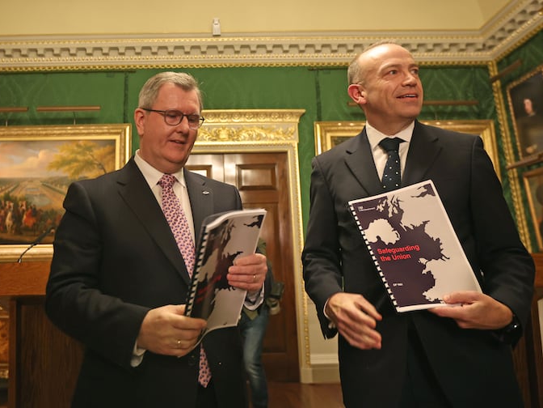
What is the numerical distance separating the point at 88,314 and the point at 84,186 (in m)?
0.49

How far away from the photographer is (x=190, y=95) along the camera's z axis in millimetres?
1659

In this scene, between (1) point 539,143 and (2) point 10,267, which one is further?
(1) point 539,143

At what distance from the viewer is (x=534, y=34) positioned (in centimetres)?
518

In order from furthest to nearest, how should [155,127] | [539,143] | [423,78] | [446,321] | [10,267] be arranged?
[423,78]
[539,143]
[10,267]
[155,127]
[446,321]

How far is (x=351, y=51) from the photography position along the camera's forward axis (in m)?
5.89

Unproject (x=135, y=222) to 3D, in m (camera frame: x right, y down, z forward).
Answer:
(-0.49, 0.07, 1.48)

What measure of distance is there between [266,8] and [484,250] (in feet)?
18.0

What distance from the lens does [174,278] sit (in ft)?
4.72

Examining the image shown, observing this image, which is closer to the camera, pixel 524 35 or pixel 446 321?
pixel 446 321

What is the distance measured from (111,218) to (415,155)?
3.57 ft

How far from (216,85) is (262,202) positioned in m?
1.80

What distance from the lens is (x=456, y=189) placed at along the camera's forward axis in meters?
1.34

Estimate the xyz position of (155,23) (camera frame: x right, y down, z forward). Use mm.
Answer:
(-1638, -2540, 5820)

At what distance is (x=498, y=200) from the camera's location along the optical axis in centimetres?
134

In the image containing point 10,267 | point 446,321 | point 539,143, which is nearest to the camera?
point 446,321

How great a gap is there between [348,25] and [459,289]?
5521 millimetres

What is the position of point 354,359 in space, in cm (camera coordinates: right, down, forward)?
(27, 50, 133)

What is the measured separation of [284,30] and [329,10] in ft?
2.52

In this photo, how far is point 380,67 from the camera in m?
1.53

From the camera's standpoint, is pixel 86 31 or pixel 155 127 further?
pixel 86 31

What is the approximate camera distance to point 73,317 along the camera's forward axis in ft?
4.25

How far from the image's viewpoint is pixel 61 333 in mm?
2438
